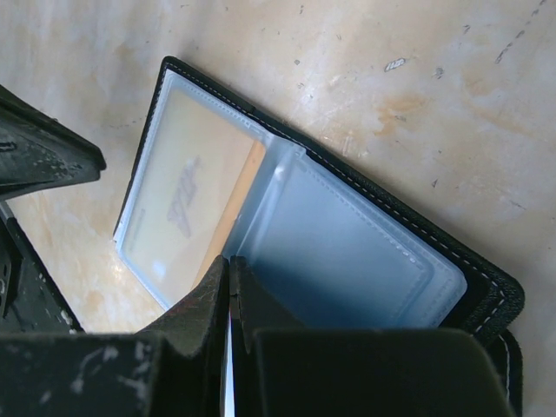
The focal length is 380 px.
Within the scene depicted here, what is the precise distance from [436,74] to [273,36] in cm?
6.1

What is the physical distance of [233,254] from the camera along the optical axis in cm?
14.4

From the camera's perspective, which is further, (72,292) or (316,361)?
(72,292)

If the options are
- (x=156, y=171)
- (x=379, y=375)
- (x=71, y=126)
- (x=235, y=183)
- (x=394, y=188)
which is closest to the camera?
(x=379, y=375)

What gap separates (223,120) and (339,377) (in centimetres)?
12.1

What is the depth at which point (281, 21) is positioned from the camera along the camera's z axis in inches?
5.38

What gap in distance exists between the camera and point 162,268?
16.6cm

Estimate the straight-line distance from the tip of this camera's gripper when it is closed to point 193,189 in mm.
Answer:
34

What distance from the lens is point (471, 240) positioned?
0.346 feet

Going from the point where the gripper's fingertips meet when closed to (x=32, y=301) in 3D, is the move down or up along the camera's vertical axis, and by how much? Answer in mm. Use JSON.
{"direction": "down", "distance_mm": 56}

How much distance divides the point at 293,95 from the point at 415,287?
0.077 m

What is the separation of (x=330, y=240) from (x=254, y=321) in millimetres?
43

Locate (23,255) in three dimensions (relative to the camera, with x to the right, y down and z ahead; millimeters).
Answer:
(-216, 40, 299)

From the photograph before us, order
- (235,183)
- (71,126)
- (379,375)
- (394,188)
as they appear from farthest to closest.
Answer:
(71,126)
(235,183)
(394,188)
(379,375)

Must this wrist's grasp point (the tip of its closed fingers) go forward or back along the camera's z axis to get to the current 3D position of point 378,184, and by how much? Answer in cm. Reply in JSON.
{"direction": "back", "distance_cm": 2.8}

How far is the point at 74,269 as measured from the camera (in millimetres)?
247

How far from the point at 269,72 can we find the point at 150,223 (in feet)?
0.279

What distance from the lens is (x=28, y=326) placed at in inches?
11.60

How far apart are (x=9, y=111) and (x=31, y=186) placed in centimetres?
3.4

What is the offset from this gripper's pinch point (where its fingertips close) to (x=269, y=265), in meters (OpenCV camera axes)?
(0.015, -0.001, -0.015)

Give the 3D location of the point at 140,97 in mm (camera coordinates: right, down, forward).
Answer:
(-72, -58, 190)

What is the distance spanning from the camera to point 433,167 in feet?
0.361

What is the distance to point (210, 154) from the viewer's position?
5.70 inches

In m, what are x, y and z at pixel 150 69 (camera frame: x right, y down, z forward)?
(-0.064, -0.070, 0.184)

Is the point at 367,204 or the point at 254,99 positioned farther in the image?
the point at 254,99

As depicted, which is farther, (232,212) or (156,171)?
(156,171)

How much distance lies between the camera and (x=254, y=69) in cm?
14.5
